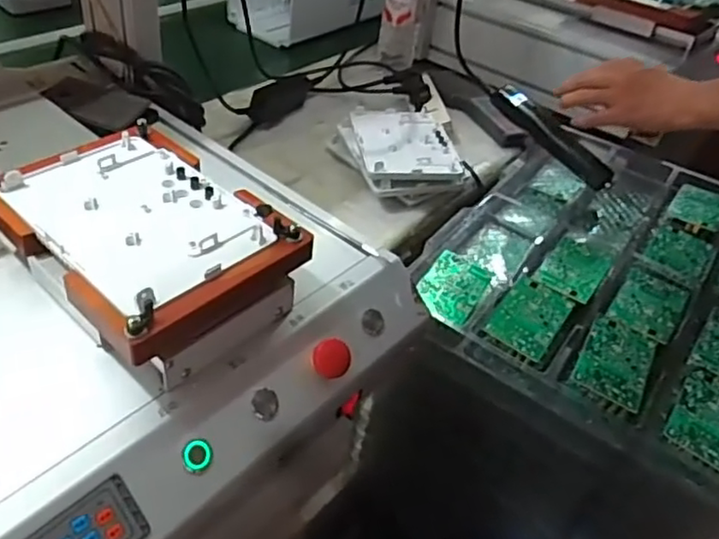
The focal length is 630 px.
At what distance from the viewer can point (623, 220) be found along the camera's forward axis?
840 millimetres

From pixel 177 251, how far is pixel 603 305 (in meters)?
0.445

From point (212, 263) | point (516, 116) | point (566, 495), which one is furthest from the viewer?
point (516, 116)

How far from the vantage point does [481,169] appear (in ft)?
3.186

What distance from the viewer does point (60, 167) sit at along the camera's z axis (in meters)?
0.488

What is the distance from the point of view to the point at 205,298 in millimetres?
414

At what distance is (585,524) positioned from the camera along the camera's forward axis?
0.647 metres

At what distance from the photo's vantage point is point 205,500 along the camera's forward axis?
0.412m

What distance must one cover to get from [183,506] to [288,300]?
163 mm

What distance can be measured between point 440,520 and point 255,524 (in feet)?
0.702

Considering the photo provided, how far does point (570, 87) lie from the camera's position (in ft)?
2.536

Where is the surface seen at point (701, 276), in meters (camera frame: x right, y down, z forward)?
(0.372, 0.006, 0.723)

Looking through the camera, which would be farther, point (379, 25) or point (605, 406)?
point (379, 25)

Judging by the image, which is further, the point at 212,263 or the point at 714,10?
the point at 714,10

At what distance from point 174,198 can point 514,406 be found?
369mm

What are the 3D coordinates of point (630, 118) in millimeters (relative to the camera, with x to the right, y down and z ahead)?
(321, -182, 773)

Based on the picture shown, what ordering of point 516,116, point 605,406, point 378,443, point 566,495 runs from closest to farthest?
1. point 605,406
2. point 566,495
3. point 378,443
4. point 516,116

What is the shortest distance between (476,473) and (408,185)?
0.362m

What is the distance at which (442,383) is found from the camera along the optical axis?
67.1 cm

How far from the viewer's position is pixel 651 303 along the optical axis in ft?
2.226

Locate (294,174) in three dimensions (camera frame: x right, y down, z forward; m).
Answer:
(-0.092, -0.135, 0.875)

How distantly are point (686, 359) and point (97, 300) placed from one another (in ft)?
1.771

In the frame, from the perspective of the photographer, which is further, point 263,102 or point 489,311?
point 263,102
